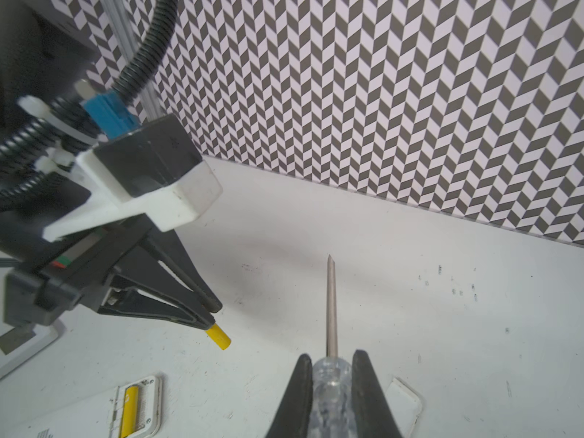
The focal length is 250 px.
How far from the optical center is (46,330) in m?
0.35

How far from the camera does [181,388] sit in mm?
277

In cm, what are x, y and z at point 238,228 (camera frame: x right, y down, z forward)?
(-9.8, 2.1, 49.2)

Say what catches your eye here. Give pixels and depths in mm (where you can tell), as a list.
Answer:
- screwdriver (331,304)
- yellow battery (218,337)
- twin battery (128,409): 267 mm

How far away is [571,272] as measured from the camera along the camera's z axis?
341 millimetres

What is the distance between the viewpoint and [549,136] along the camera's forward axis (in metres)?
0.35

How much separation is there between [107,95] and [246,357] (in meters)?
0.27

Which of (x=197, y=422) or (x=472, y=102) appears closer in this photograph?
(x=197, y=422)

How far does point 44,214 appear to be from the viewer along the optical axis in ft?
0.51

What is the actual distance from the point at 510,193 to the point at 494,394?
1.148 ft

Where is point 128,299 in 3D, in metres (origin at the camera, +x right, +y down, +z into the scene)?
(-0.116, 0.056, 0.192)

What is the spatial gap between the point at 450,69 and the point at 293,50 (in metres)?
0.30

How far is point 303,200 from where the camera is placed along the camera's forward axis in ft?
1.85

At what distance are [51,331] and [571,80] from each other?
0.78 metres

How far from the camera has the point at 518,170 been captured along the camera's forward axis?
39.1 centimetres

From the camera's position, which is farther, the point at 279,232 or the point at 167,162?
the point at 279,232

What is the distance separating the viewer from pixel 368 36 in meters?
0.43

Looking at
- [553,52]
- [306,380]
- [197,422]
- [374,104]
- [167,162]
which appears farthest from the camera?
[374,104]
